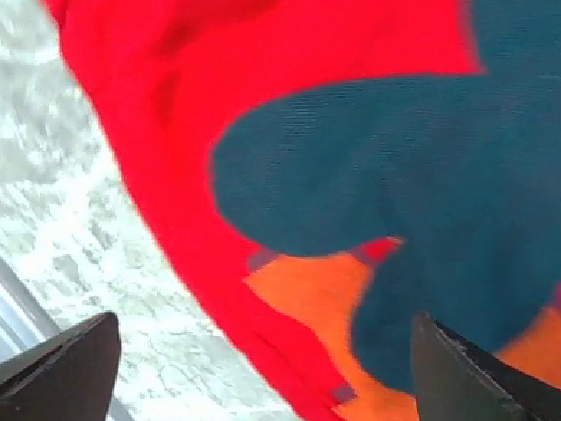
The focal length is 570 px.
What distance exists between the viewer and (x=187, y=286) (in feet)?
0.853

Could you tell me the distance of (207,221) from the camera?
23.1cm

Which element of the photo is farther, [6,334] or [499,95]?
[6,334]

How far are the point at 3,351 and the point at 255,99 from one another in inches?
7.84

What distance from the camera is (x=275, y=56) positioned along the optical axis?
0.206 metres

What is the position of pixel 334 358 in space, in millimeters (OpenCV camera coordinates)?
(24, 66, 247)

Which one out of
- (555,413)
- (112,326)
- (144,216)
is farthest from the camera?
(144,216)

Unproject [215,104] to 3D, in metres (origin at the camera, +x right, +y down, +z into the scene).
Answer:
(-0.025, -0.040, 0.218)

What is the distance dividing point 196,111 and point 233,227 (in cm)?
4.7

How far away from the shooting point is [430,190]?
214 mm

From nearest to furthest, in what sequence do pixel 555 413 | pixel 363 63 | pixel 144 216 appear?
pixel 555 413, pixel 363 63, pixel 144 216

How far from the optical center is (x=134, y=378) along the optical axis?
11.13 inches

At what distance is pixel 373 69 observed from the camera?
200 mm

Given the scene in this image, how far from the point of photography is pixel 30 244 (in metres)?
0.272

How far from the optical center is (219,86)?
0.216 meters

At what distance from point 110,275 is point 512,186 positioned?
181 millimetres

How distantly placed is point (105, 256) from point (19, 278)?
51 mm

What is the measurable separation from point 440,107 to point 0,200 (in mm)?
203

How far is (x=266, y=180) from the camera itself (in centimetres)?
21.1

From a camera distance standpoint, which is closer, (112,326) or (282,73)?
(112,326)

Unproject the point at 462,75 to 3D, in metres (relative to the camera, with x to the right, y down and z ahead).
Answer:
(0.063, -0.047, 0.200)

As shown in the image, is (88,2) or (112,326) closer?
(112,326)

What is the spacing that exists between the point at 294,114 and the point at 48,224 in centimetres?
13.8
